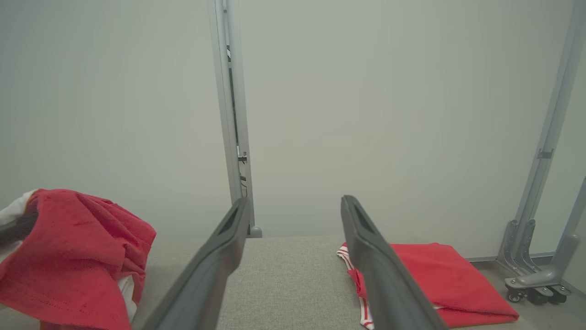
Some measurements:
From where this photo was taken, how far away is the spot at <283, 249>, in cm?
42.7

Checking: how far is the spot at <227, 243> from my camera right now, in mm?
80

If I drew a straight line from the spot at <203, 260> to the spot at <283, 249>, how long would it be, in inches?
14.5

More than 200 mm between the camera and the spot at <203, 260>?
Nope

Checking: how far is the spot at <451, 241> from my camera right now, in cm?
78.2

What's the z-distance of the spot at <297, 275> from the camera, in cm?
34.9

